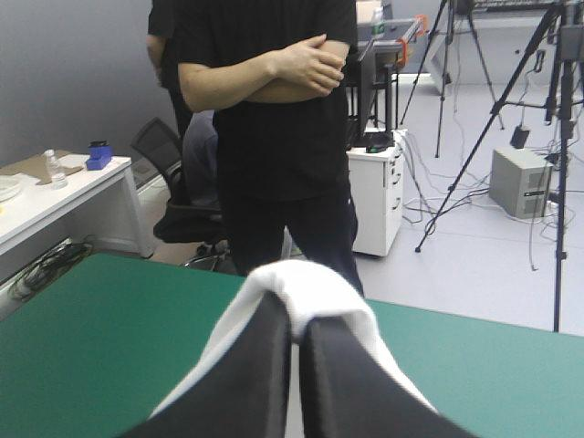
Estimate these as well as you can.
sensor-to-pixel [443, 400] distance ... 2.2 ft.
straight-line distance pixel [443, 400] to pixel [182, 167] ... 5.4 ft.
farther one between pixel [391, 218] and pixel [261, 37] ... Pixel [391, 218].
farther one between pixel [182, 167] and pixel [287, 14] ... Pixel [182, 167].
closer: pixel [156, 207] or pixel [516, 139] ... Pixel [516, 139].
